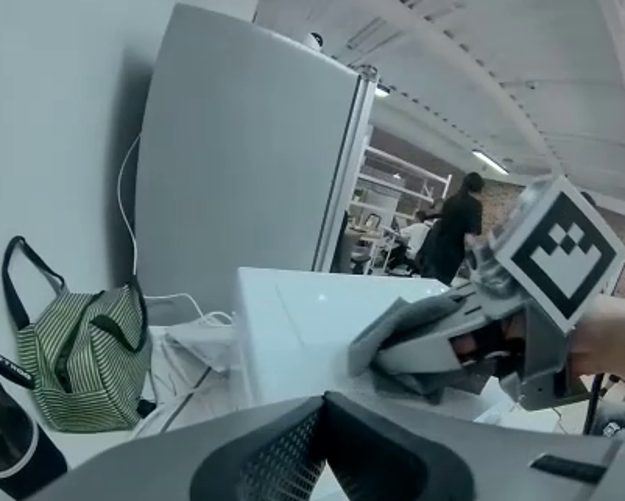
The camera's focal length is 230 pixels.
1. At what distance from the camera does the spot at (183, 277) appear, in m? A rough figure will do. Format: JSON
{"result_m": 0.57}
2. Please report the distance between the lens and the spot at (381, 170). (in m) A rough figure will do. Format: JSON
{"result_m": 3.57}
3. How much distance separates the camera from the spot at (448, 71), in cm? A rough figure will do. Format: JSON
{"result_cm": 212}
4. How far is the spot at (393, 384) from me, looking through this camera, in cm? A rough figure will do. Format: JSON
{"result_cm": 17}
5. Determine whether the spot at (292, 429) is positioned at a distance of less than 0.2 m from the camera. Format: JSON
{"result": true}
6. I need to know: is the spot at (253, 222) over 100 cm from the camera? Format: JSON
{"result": false}
